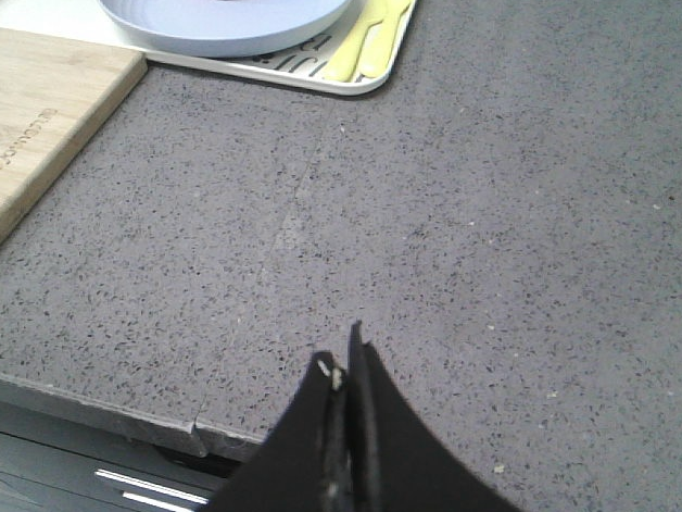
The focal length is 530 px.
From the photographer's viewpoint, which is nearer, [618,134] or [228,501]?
[228,501]

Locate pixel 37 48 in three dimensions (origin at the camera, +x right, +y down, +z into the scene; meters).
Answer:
(-0.240, -0.164, 0.421)

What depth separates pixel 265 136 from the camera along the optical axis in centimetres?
37.9

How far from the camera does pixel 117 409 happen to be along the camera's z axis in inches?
10.07

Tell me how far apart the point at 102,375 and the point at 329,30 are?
33.5 centimetres

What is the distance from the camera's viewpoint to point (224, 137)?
377mm

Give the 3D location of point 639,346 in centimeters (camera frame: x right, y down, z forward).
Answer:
(15.3, 4.6, 28.0)

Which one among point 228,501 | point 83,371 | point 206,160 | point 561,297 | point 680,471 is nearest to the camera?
point 228,501

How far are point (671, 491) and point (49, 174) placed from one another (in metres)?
0.380

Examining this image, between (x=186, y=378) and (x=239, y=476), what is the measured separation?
20.7 centimetres

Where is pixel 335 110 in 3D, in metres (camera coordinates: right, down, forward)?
(-0.004, -0.109, 0.399)

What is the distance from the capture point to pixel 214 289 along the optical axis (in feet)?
0.979

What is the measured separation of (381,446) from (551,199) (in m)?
0.304

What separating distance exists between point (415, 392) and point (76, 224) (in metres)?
0.225

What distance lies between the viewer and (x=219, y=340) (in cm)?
27.8

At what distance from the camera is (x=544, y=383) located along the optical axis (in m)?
0.267

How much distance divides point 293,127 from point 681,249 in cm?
26.0

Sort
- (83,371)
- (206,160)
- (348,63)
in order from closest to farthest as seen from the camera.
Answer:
(83,371)
(206,160)
(348,63)

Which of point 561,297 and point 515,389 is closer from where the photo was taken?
point 515,389

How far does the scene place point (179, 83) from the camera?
0.416m

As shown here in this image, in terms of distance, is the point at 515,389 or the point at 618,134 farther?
the point at 618,134

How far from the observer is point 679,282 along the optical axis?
30.6 centimetres

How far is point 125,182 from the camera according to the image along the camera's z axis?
35.0cm
